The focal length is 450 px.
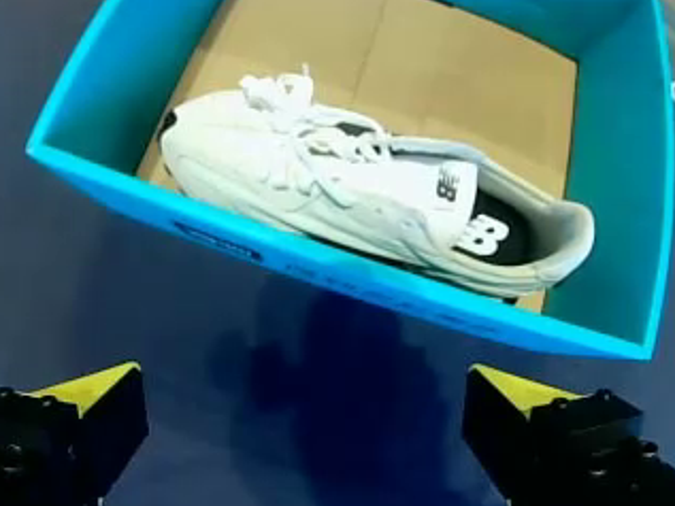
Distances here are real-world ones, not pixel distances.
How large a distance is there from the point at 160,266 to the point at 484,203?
9.71 inches

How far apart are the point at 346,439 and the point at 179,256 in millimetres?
190

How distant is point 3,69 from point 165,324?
30.9 centimetres

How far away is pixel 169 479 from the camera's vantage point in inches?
12.05

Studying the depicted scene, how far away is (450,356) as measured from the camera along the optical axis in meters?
0.34

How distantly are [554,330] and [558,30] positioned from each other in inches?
12.23

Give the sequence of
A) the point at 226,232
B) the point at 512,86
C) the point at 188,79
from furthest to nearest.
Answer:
the point at 512,86
the point at 188,79
the point at 226,232

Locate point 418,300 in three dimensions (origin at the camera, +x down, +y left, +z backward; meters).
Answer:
(0.025, -0.042, -0.232)

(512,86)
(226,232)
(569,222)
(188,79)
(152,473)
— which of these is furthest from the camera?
(512,86)

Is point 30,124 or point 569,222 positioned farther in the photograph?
point 30,124

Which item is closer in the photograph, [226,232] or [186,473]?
[226,232]

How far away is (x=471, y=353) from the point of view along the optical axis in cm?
34.5

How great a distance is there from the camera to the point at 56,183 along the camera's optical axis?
323 millimetres

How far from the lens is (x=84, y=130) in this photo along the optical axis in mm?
230

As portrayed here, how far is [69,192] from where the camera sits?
32.4cm

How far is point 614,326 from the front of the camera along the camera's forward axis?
0.26m

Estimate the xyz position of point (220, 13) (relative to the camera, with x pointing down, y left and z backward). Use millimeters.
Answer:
(-214, 104, -352)

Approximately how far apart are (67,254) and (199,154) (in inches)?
6.04

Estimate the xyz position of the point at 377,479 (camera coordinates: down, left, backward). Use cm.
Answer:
(18.1, -3.4, -32.5)

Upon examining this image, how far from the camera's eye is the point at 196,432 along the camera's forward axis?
0.31m

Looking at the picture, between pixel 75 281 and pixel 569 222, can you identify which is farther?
pixel 75 281

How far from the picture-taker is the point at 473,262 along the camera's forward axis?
0.839 feet

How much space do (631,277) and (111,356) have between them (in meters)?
0.38
